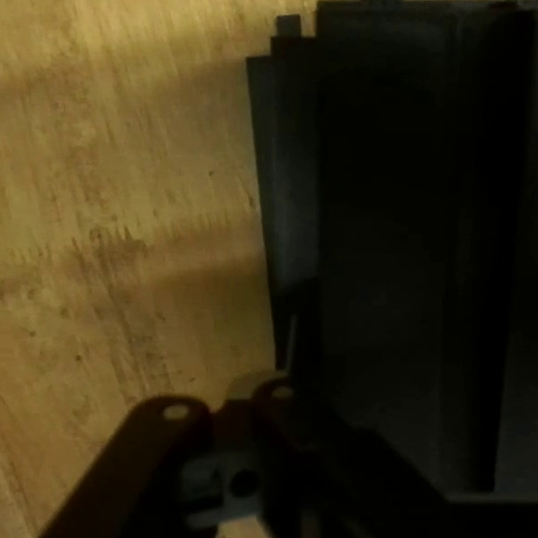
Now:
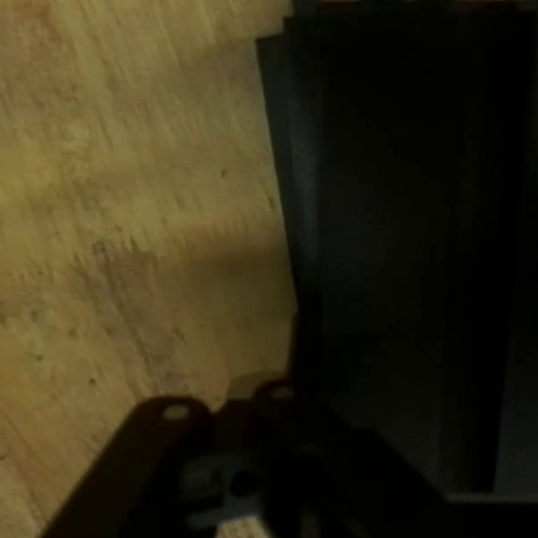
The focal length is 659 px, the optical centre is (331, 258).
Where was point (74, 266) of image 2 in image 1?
[71, 250]
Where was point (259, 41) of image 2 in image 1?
[249, 59]
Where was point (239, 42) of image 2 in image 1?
[232, 60]
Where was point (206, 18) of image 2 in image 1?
[205, 40]
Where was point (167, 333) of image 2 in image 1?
[150, 316]
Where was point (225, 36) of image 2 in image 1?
[220, 55]
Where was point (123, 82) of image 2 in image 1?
[129, 89]
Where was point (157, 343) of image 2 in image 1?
[141, 325]
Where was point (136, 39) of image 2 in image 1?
[143, 53]
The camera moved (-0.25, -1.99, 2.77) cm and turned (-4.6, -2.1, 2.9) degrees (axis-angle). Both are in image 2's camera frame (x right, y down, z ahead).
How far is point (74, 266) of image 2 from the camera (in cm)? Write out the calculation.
In image 1: (71, 250)
Lens distortion: small
With the camera's turn undone = (71, 250) rotated by (4.6, 2.1, -2.9) degrees = (96, 210)
Disparity in y = 210 − 266 = -56 px
Pixels from centre = 210 − 258 = -48 px
Depth = (focal length × move down − pixels from centre × move ahead) / disparity = (659 × (-1.99) − (-48) × 2.77) / (-56) = (-1311.41 − (-132.96)) / (-56) = -1178.45 / (-56) = 21.0 cm
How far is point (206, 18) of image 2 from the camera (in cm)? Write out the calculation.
In image 1: (205, 40)
Lens distortion: small
With the camera's turn undone = (205, 40) rotated by (4.6, 2.1, -2.9) degrees = (214, -12)
Disparity in y = -12 − 18 = -30 px
Pixels from centre = -12 − 258 = -270 px
Depth = (focal length × move down − pixels from centre × move ahead) / disparity = (659 × (-1.99) − (-270) × 2.77) / (-30) = (-1311.41 − (-747.9)) / (-30) = -563.51 / (-30) = 18.8 cm
